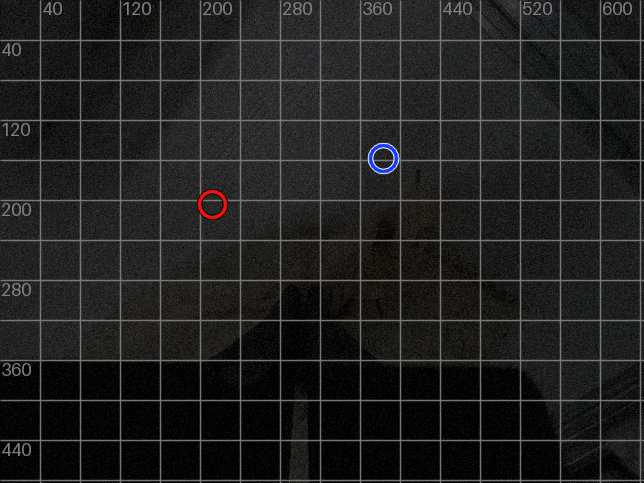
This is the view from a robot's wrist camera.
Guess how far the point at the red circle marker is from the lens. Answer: Around 0.294 m
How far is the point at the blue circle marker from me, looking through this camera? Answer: Around 0.262 m
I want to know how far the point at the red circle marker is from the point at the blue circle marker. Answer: Around 0.130 m
